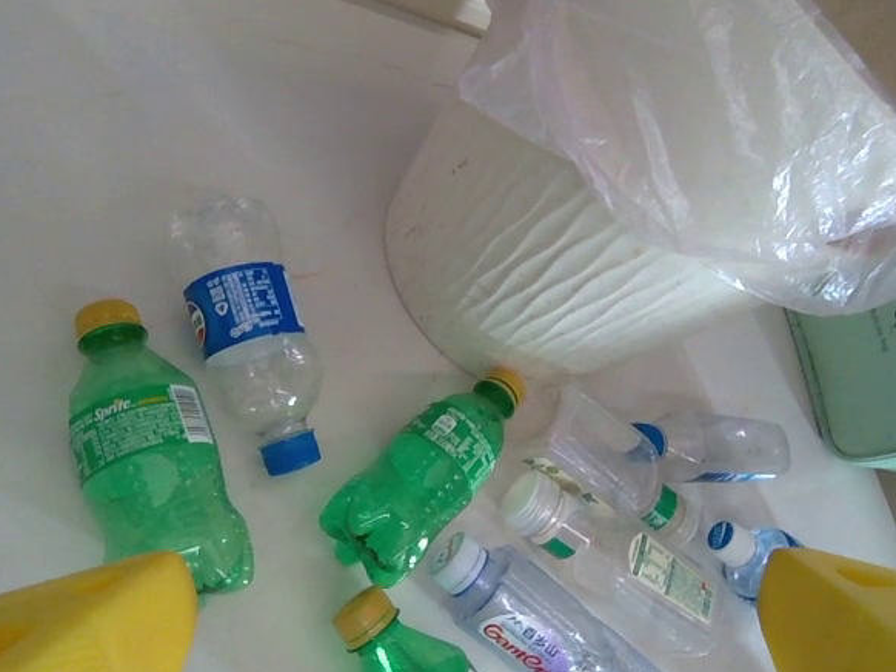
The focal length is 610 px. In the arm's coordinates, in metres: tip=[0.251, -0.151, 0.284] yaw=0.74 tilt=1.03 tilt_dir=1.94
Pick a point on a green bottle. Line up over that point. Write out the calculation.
Green bottle: at (419, 481)
Going straight down, the gripper lands at: (200, 643)
Gap right in the image ≈ 0.090 m
Gap up in the image ≈ 0.081 m
Image right, in the arm's axes = (cos(yaw), sin(yaw)) = (cos(0.74), sin(0.74)) = (0.738, 0.674)
Image up, in the arm's axes = (-sin(yaw), cos(yaw)) = (-0.674, 0.738)
Move = gap right * image right + gap up * image up = 0.090 * (0.738, 0.674) + 0.081 * (-0.674, 0.738) = (0.012, 0.120) m
Target = tip + move = (0.251, -0.151) + (0.012, 0.120) = (0.263, -0.031) m
Distance to move = sqrt(0.012^2 + 0.120^2) = 0.121 m
Lined up to begin with (within 0.02 m)? 0.121 >= 0.02, so no
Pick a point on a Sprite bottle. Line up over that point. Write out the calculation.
Sprite bottle: at (150, 466)
Going straight down, the gripper lands at: (200, 643)
Gap right in the image ≈ -0.043 m
Gap up in the image ≈ 0.069 m
Image right, in the arm's axes = (cos(yaw), sin(yaw)) = (cos(0.74), sin(0.74)) = (0.738, 0.674)
Image up, in the arm's axes = (-sin(yaw), cos(yaw)) = (-0.674, 0.738)
Move = gap right * image right + gap up * image up = -0.043 * (0.738, 0.674) + 0.069 * (-0.674, 0.738) = (-0.078, 0.022) m
Target = tip + move = (0.251, -0.151) + (-0.078, 0.022) = (0.173, -0.129) m
Distance to move = sqrt((-0.078)^2 + 0.022^2) = 0.081 m
Lined up to begin with (within 0.02 m)? 0.081 >= 0.02, so no
